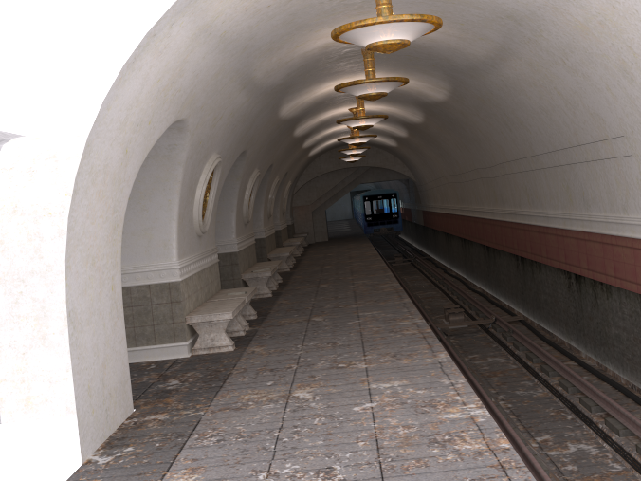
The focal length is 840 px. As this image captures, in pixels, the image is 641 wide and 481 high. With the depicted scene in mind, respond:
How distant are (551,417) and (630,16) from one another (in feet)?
17.1

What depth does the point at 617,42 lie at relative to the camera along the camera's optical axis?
309 inches

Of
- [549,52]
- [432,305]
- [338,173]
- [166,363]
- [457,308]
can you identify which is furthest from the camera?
[338,173]

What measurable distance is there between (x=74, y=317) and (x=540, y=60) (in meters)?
6.35

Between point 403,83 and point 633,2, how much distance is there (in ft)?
14.8

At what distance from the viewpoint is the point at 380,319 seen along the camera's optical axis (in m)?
12.3

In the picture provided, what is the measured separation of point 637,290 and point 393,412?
4505mm

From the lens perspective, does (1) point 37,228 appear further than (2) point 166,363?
No

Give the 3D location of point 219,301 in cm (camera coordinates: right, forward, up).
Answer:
(-147, 1232, -88)

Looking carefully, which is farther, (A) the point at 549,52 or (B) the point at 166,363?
(B) the point at 166,363

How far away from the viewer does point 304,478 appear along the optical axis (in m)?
5.59

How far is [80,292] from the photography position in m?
6.80

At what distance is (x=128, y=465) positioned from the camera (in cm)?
635

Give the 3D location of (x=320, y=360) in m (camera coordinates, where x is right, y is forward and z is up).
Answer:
(0.00, 9.58, -1.36)

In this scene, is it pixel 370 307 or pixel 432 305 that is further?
pixel 432 305

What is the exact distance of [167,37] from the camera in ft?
22.4

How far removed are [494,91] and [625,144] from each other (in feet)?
12.7

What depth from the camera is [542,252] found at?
14.7 metres

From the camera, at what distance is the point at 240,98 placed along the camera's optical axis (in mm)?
11388

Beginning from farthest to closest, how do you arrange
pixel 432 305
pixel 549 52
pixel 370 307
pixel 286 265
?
pixel 286 265
pixel 432 305
pixel 370 307
pixel 549 52

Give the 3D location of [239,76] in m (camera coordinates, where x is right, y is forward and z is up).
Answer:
(-0.99, 10.25, 2.01)

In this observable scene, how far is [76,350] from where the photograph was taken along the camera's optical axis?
662cm

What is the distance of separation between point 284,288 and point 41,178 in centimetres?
1018
